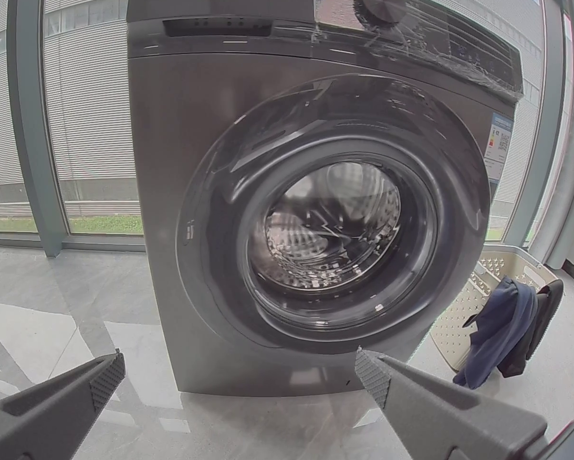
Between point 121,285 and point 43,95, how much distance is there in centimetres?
93.7

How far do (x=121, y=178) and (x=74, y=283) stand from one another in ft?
1.675

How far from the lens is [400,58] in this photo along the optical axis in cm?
25.7

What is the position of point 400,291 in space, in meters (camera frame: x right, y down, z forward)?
(0.198, 0.105, 0.419)

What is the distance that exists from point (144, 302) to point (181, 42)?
0.844 meters

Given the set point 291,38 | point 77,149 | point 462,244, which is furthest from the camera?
point 77,149

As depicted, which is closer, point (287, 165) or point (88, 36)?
point (287, 165)

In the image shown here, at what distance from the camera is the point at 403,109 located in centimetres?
25.8

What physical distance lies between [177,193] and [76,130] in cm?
99.5

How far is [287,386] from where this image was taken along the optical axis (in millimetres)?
546

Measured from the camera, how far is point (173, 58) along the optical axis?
8.70 inches

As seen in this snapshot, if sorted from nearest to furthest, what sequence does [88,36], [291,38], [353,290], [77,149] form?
[291,38] < [353,290] < [88,36] < [77,149]

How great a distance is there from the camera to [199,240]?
29.8 cm

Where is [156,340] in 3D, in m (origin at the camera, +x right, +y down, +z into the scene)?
(-0.391, 0.347, 0.658)

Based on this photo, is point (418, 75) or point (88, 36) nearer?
point (418, 75)

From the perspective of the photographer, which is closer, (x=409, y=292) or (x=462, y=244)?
(x=462, y=244)

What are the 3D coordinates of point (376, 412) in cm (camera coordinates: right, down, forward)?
(26.1, 48.0, 57.2)

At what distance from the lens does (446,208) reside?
340 millimetres

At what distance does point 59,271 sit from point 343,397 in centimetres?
121.5

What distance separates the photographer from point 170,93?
0.239 m

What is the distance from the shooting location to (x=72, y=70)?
677 millimetres

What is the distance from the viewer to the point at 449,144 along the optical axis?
0.283 meters

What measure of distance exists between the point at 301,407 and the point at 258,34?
0.750 meters
